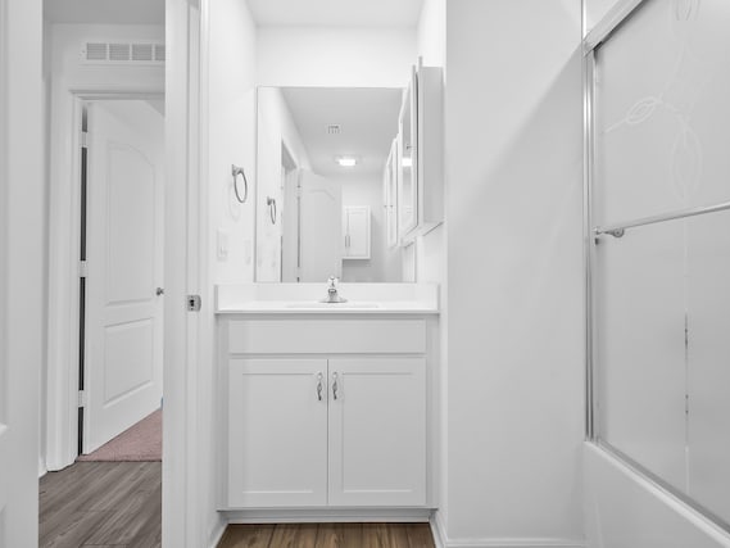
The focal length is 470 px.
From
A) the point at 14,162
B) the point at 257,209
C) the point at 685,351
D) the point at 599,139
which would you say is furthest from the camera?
the point at 257,209

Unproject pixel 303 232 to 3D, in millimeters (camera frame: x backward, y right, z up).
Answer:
(-2584, -336, 224)

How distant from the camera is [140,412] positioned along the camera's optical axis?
3221 millimetres

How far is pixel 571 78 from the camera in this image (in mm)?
1695

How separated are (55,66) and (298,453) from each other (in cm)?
243

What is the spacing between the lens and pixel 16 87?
547mm

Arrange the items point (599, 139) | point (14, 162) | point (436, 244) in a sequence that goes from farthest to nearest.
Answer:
point (436, 244) → point (599, 139) → point (14, 162)

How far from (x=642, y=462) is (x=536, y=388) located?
38cm

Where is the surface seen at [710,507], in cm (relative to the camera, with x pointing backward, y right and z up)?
(-112, 82, -55)

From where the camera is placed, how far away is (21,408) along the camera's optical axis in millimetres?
571

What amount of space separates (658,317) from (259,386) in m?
1.38

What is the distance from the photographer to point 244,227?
226 cm

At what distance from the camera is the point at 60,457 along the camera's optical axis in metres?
2.50

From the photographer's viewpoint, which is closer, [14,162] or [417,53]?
[14,162]

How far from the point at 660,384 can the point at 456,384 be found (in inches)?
24.6

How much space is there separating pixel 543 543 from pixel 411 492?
1.62 feet

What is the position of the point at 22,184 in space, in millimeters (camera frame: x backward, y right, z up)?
(-561, -405, 106)

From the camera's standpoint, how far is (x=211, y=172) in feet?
5.64

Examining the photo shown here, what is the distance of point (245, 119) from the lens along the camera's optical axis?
7.61 feet

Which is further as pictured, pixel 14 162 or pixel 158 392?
pixel 158 392

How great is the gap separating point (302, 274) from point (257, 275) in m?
0.24

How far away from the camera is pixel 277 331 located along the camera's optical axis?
1.87m

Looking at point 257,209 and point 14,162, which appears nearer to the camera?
point 14,162
